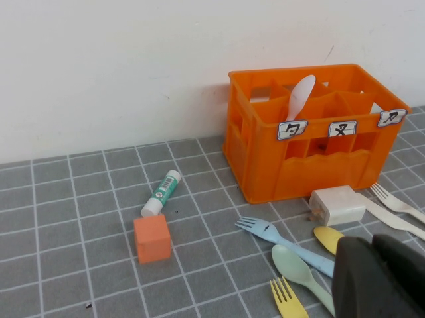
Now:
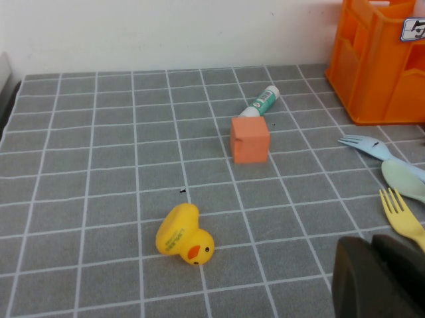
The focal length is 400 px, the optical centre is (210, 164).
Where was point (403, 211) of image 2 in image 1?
[291, 298]
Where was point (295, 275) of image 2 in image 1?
out of view
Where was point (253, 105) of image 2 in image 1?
[155, 195]
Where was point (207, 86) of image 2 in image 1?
[111, 171]
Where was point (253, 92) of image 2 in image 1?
[156, 174]
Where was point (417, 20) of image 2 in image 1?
[289, 123]
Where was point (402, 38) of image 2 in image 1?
[279, 138]
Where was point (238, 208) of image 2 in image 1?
[145, 317]
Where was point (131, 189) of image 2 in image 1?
[35, 311]
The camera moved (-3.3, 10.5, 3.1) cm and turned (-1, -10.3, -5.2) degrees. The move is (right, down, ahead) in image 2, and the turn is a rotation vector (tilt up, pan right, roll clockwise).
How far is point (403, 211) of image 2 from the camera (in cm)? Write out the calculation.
In image 1: (291, 298)
Lens distortion: small
Without the rotation = (291, 298) rotated by (1, 10.3, 5.2) degrees = (356, 307)
Disparity in y = 307 - 211 = 96 px
Pixels from centre = 307 - 164 = 143 px
Depth = (focal length × move down - pixels from centre × move ahead) / disparity = (400 × 10.5 - 143 × 3.1) / 96 = (4200 - 443.3) / 96 = 3756.7 / 96 = 39.1 cm
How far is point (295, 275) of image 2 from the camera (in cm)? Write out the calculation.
In image 1: out of view, so can't triangulate
Depth ≈ 33.8 cm
